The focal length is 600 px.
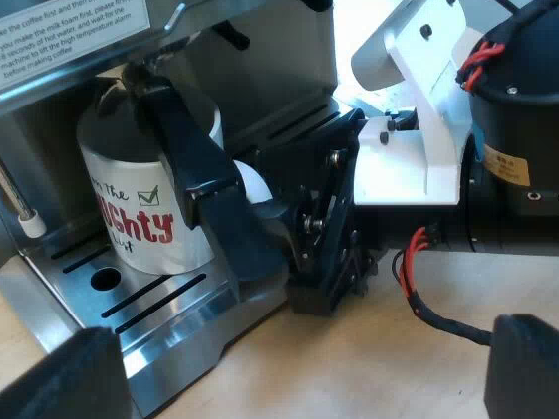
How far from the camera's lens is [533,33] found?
23.7cm

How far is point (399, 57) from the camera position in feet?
0.867

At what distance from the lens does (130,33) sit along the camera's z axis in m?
0.247

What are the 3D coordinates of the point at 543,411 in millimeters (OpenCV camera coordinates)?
(42, 32, 96)

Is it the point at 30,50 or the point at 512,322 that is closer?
the point at 512,322

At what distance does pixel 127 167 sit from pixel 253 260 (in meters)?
0.133

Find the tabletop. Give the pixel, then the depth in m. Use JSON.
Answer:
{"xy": [393, 406], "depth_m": 0.385}

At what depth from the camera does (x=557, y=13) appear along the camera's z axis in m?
0.237

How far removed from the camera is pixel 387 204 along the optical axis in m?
0.295

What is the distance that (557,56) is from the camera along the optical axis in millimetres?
225

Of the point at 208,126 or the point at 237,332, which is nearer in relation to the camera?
the point at 208,126

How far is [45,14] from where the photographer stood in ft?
0.720

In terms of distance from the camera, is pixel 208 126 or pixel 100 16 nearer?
pixel 100 16

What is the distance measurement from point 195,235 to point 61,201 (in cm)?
9.8

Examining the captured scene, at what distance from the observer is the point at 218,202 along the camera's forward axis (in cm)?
24.0

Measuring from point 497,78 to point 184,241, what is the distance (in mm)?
208

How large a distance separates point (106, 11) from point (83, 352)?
0.169 m

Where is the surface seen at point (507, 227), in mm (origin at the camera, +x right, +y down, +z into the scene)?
(107, 8, 282)
